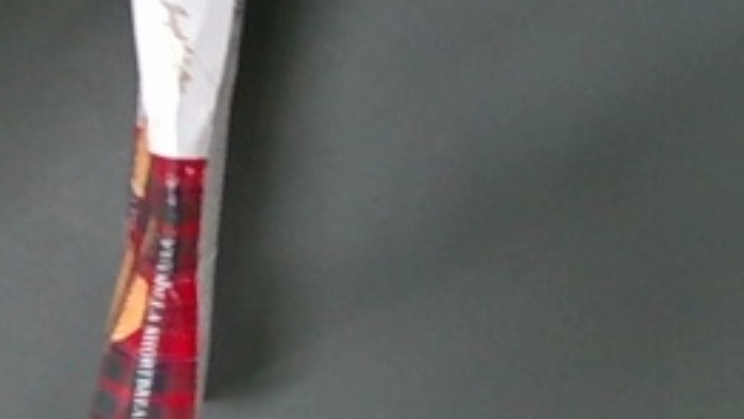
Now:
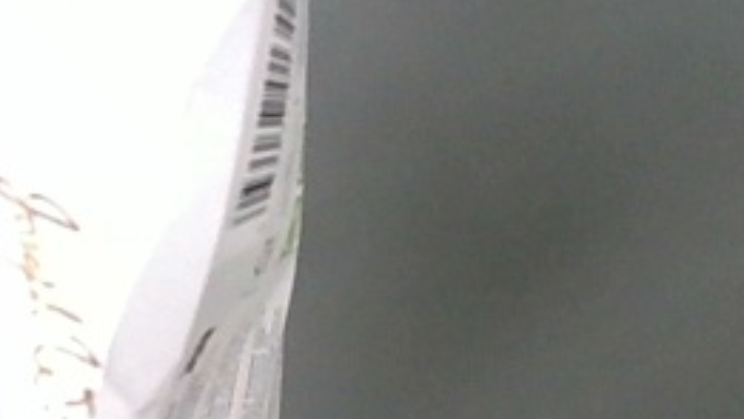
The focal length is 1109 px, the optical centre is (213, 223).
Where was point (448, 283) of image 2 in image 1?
[697, 394]
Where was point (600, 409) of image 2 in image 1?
out of view
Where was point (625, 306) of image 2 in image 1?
out of view
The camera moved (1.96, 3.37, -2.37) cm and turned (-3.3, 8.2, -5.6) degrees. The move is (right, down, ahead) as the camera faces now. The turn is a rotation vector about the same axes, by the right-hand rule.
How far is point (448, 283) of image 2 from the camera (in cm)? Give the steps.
In image 1: (697, 394)
Lens distortion: small
Corrected for the turn = (697, 394) rotated by (3.3, -8.2, 5.6) degrees = (501, 359)
Disparity in y = 359 − 283 = 76 px
Pixels from centre = 359 − 223 = 136 px
Depth = (focal length × move down − pixels from centre × move ahead) / disparity = (1109 × 3.37 − 136 × (-2.37)) / 76 = (3737.33 − (-322.32)) / 76 = 4059.65 / 76 = 53.4 cm
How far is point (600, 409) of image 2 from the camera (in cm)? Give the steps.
In image 1: out of view, so can't triangulate
Depth ≈ 54.4 cm
